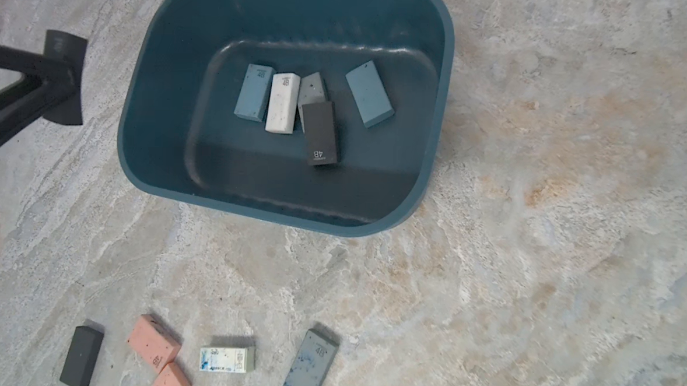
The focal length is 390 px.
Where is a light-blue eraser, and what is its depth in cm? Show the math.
Pixel: (364, 83)
Edge pixels: (357, 67), (380, 121)
Apparent span = sqrt((380 - 357)^2 + (121 - 67)^2) = 59 px
True span ≈ 4.7 cm
Depth = focal length * true span / apparent span = 390 * 4.7 / 59 = 31.1 cm
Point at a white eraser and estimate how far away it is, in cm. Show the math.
Pixel: (287, 83)
Edge pixels: (278, 133), (287, 73)
Apparent span = sqrt((287 - 278)^2 + (133 - 73)^2) = 61 px
True span ≈ 4.6 cm
Depth = focal length * true span / apparent span = 390 * 4.6 / 61 = 29.4 cm
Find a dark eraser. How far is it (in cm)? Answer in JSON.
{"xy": [84, 347], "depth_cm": 34.0}
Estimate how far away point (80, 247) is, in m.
0.375
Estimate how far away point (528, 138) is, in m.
0.279
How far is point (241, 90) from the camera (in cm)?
35.2
